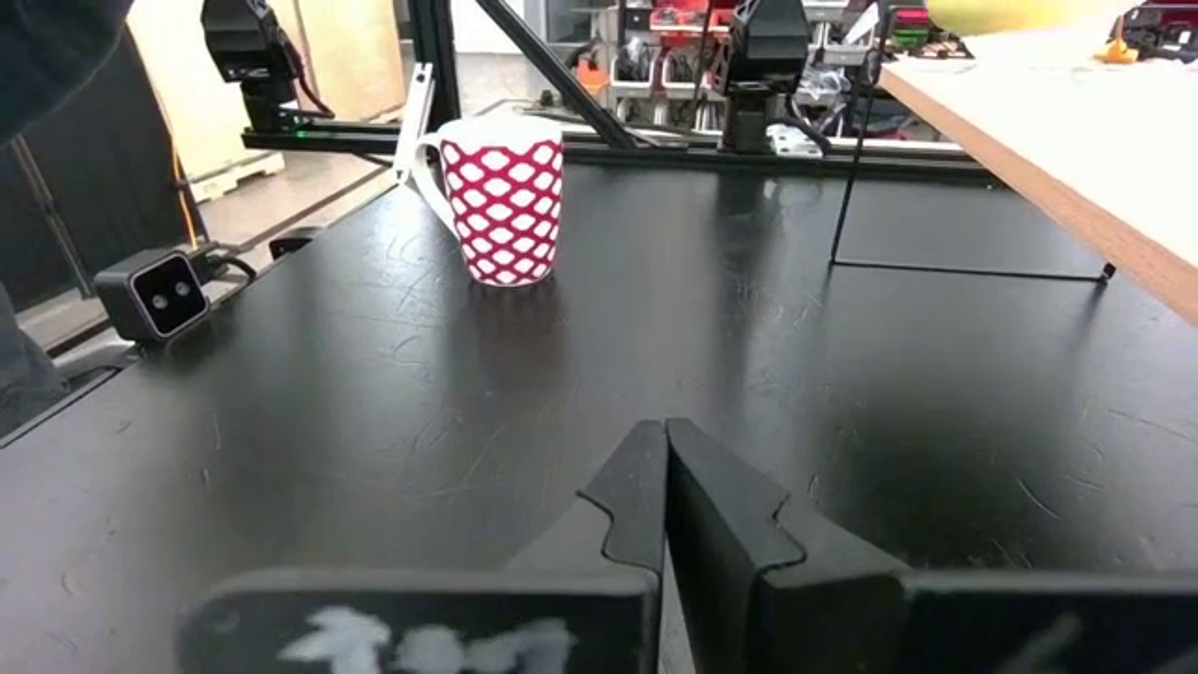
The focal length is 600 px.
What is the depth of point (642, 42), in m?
2.694
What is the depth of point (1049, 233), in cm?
55.4
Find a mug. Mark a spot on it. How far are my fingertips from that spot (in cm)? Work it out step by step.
Where the fingertips would meet: pixel (658, 443), depth ≈ 10.9 cm
Mug: pixel (496, 206), depth ≈ 40.9 cm
Ahead = object depth - fingertip depth = 40.9 - 10.9 = 30.0 cm
Right of the fingertips ≈ -8.1 cm
Down from the fingertips ≈ -10.9 cm
Straight-line distance = √(ahead² + right² + down²) = √(30.0² + (-8.1)² + (-10.9)²) = 32.9 cm
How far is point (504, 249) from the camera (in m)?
0.428
